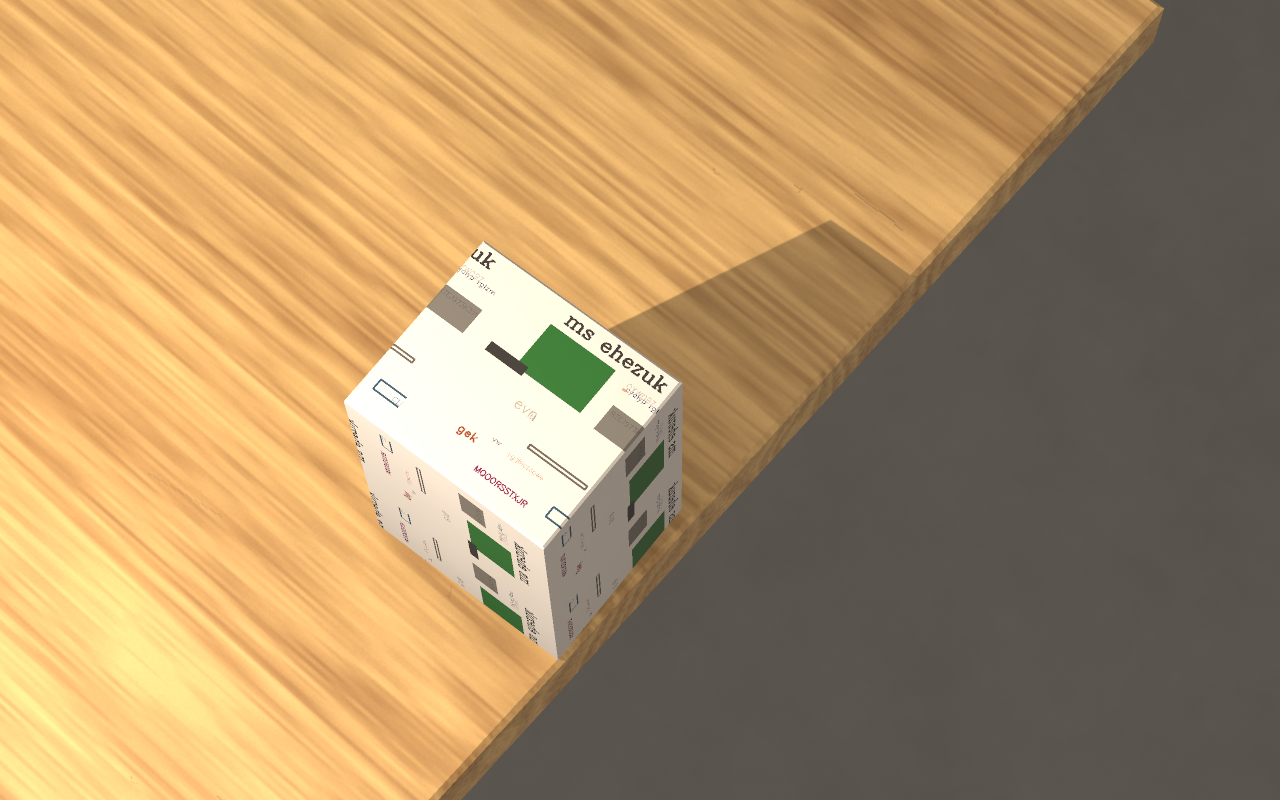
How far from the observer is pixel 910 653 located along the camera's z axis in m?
1.732

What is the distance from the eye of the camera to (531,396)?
2.875 feet

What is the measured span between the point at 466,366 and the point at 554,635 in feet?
0.353

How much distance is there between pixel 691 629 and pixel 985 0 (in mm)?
745

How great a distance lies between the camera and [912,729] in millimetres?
1715

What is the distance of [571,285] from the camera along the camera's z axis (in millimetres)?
1016

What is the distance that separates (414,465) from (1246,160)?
42.48 inches

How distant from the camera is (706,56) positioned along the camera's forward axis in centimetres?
104.8

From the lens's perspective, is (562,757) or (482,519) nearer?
(482,519)

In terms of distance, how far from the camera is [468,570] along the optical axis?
37.32 inches

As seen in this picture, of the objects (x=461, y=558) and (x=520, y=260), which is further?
(x=520, y=260)

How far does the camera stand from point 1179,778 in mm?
1703

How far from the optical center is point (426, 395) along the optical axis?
2.876 feet

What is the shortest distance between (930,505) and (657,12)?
759mm

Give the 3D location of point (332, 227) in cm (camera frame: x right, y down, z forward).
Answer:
(-10.8, -6.0, 102.5)

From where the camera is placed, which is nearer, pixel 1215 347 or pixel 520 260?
pixel 520 260

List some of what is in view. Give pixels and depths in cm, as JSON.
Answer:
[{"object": "box", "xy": [520, 448], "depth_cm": 87.0}]

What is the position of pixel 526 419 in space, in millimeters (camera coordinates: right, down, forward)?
(-34, 6, 873)
